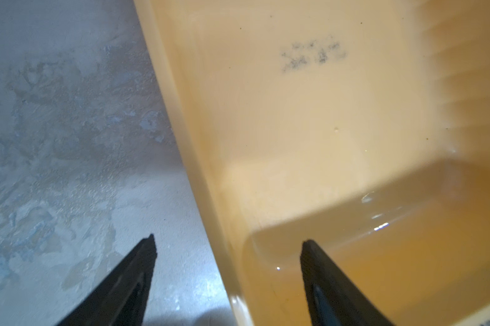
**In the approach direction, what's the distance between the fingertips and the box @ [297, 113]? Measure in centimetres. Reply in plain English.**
Moving straight along its axis, the tool tip reaches the level of the box @ [297, 113] after 10.3 cm.

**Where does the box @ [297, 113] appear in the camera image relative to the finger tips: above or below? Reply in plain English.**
The box @ [297, 113] appears above the finger tips in the camera image.

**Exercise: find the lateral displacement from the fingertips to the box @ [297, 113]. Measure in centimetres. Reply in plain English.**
For the fingers to line up with the box @ [297, 113], the hand should shift 5.5 cm right.

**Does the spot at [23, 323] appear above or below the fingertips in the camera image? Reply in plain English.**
The spot at [23, 323] appears below the fingertips in the camera image.

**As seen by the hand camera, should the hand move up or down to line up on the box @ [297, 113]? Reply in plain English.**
To aim directly at the box @ [297, 113], the end effector must shift, in its own camera frame, up.

